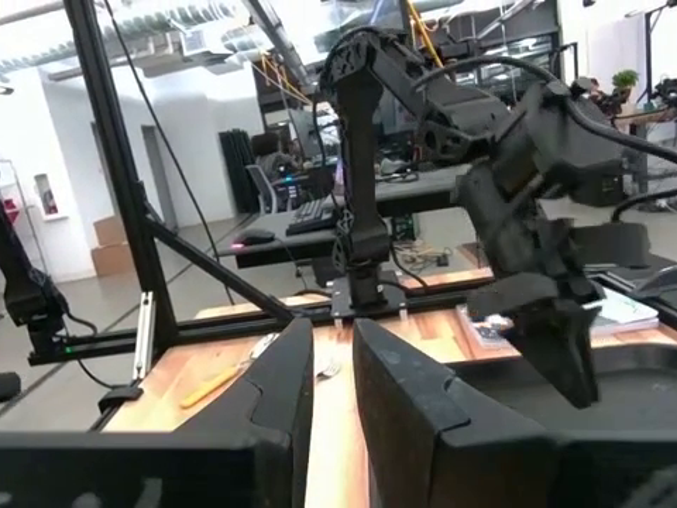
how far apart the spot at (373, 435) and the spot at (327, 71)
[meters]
around 0.576 meters
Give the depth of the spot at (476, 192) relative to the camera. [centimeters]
around 40.8 centimeters
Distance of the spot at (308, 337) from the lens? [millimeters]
around 91 millimeters
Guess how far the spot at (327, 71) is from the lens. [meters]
around 0.593 meters
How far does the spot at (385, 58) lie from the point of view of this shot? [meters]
around 0.521 meters
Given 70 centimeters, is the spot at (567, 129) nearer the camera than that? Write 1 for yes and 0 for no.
1
